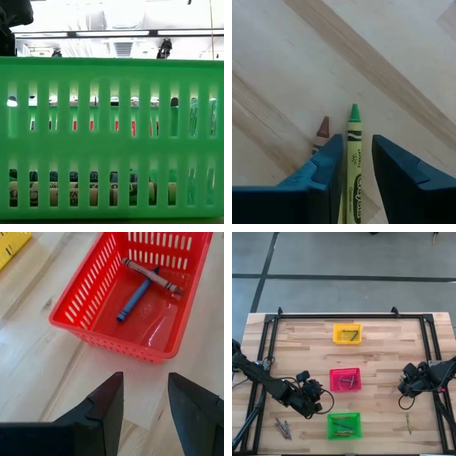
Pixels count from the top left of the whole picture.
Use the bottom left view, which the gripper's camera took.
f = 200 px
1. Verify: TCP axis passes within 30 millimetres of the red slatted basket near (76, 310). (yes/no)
no
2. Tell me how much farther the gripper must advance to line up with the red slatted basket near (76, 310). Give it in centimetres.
about 10.4 centimetres
